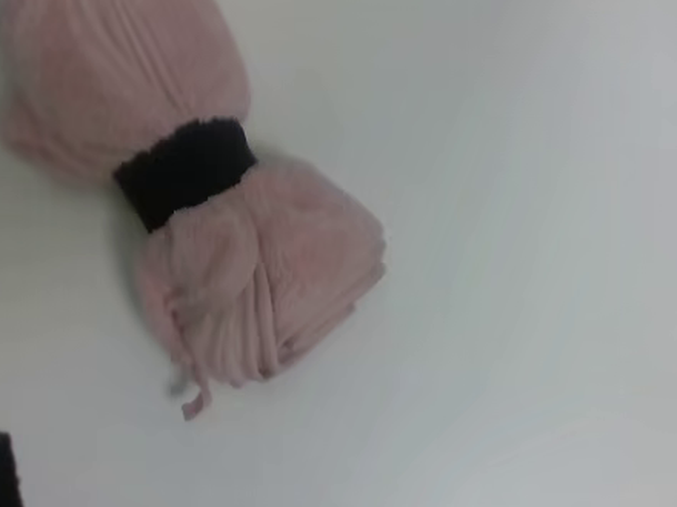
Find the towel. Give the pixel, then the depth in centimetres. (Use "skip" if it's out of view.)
(193, 171), 36.9 cm

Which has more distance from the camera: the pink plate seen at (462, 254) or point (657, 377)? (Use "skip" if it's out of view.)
skip

